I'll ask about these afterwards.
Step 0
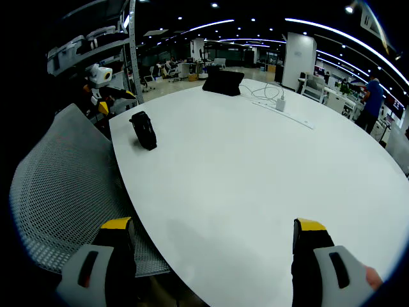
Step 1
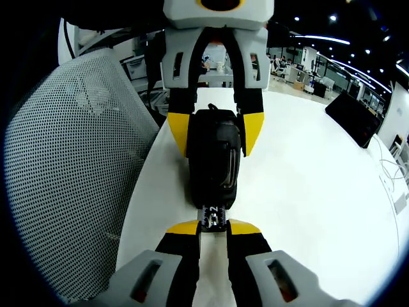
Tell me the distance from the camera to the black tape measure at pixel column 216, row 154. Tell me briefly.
Depth: 4.3 inches.

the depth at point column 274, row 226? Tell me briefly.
Point column 274, row 226 sits about 4.8 inches away.

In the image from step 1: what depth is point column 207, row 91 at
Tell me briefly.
The depth is 16.3 inches.

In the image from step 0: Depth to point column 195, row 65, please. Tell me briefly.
Roughly 153.2 inches from the viewpoint.

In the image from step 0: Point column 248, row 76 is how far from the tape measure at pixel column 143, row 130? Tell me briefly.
Around 192.5 inches, point to point.

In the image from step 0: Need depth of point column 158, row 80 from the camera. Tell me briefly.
156.5 inches.

